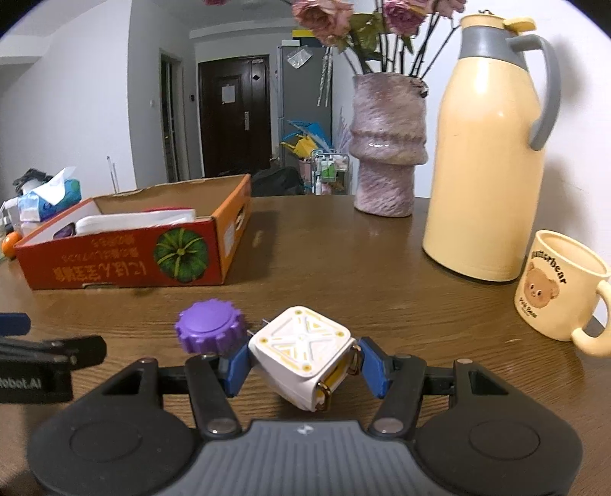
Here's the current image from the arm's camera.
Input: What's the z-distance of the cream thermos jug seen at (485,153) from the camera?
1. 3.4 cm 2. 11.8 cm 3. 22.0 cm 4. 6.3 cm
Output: 3.
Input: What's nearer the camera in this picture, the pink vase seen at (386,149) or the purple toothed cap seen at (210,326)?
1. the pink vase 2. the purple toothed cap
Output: 2.
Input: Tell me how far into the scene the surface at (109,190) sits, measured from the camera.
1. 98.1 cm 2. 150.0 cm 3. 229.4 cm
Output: 3.
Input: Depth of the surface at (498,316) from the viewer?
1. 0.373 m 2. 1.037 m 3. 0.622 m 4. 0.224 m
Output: 4.
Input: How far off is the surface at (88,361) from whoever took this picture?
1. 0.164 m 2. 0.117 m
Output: 2.
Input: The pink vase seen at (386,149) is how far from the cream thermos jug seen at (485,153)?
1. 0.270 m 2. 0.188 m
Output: 2.
